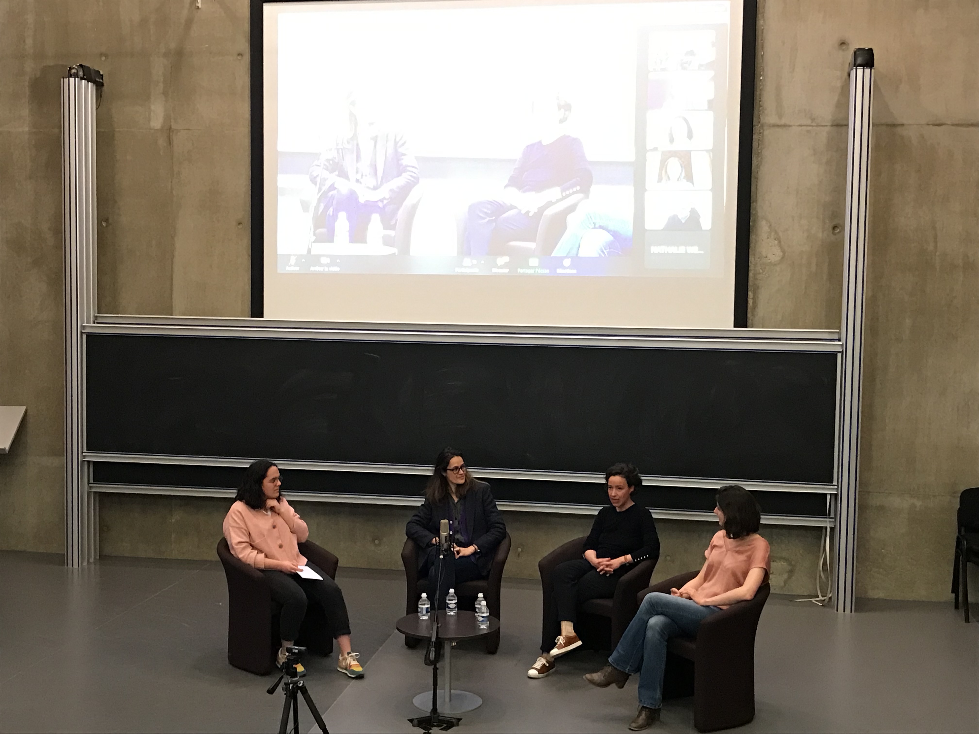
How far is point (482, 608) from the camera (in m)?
4.566
